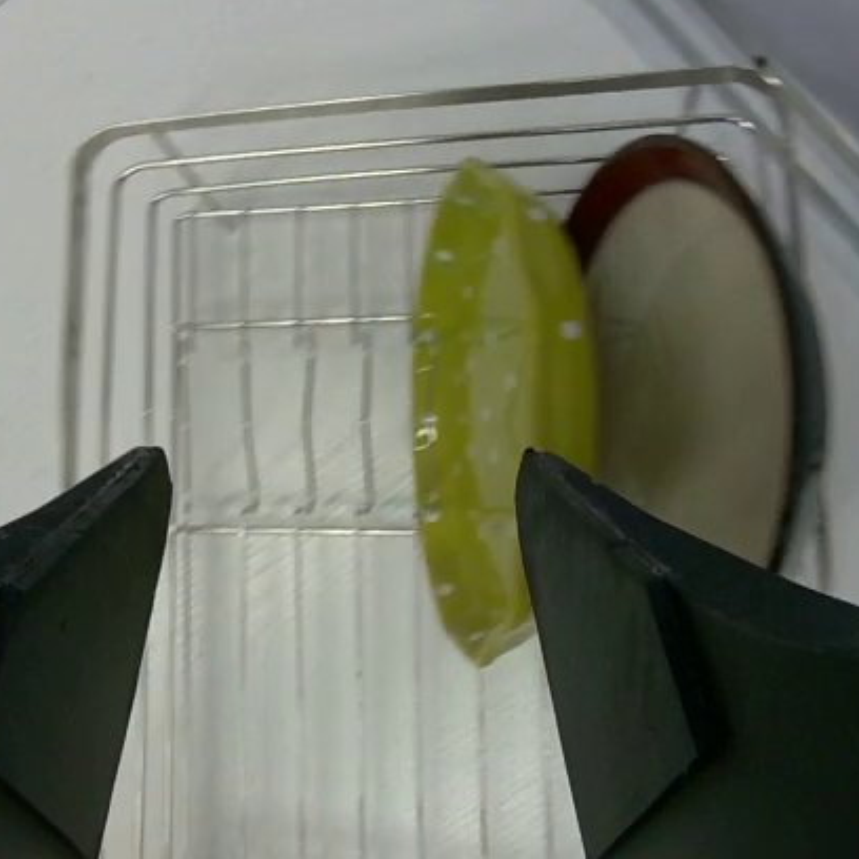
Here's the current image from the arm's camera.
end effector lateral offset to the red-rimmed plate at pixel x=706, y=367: 0.124 metres right
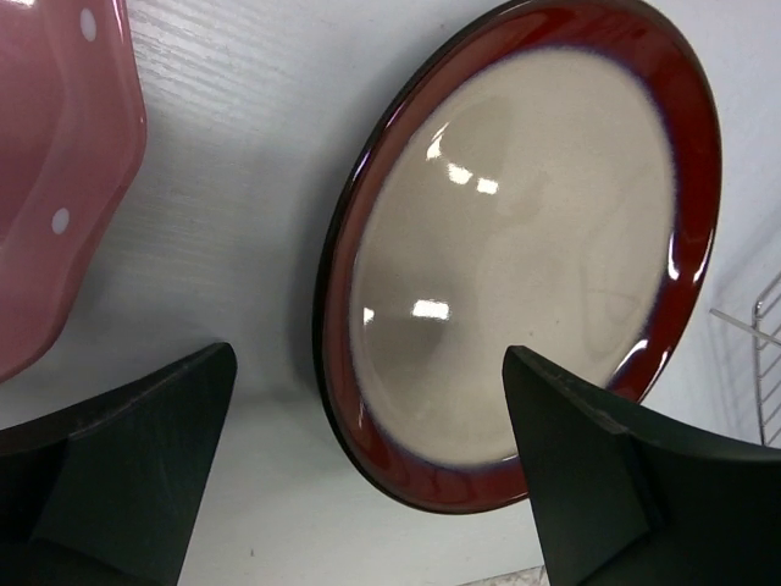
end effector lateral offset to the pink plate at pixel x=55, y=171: 0.066 metres left
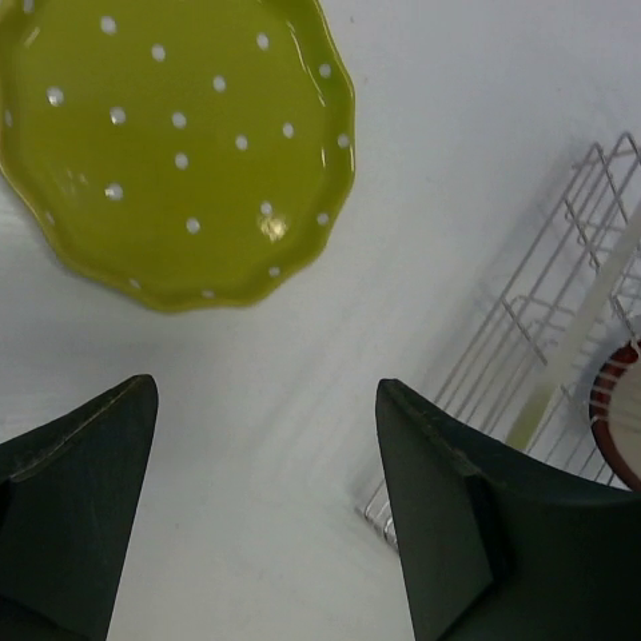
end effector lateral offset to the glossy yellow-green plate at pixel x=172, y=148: 0.054 metres left
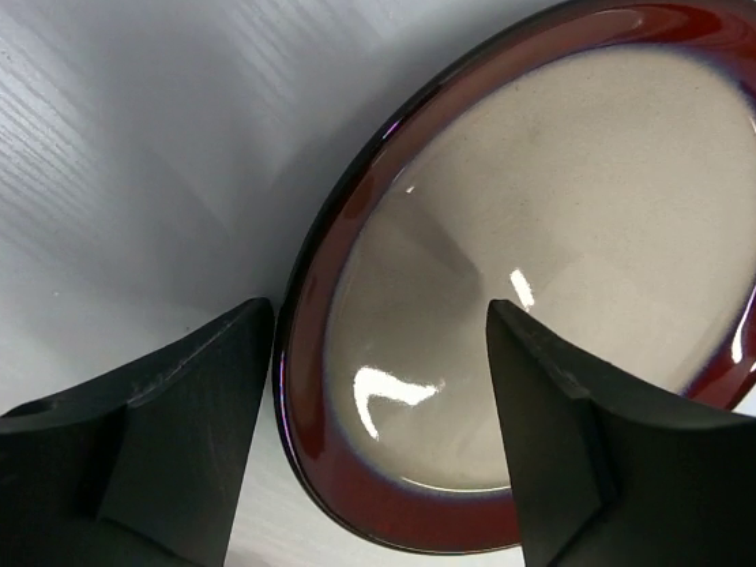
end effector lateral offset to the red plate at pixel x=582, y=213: 0.063 metres right
